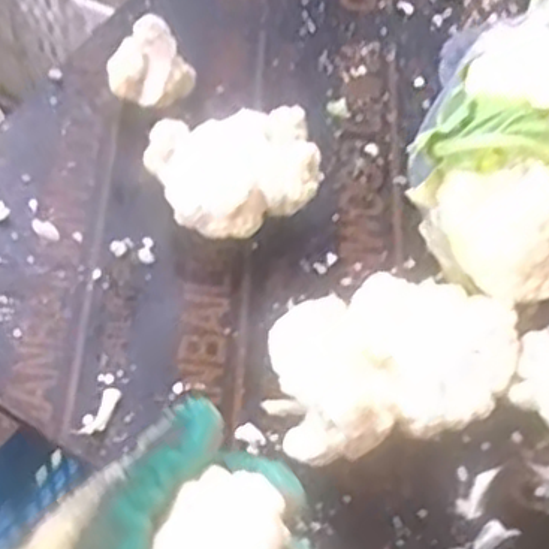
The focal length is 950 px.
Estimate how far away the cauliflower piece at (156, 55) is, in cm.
64.7
